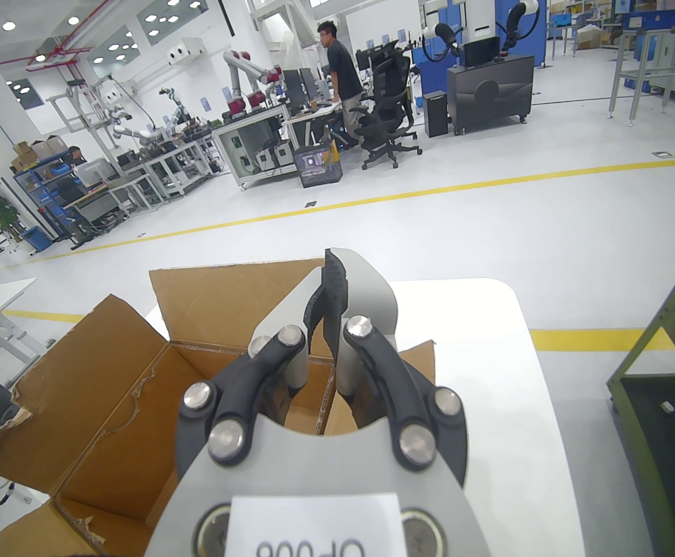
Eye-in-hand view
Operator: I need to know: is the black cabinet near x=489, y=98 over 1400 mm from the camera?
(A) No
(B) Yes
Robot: (B)
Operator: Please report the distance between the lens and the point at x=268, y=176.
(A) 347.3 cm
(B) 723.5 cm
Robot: (A)
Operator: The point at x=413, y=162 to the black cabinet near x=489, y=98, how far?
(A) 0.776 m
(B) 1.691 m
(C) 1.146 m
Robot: (C)
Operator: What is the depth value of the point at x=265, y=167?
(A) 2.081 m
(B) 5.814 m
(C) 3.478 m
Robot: (C)
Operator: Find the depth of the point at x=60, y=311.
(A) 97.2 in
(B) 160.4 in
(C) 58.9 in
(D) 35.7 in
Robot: (A)
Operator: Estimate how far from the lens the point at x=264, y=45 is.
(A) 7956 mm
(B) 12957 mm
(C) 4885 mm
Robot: (C)
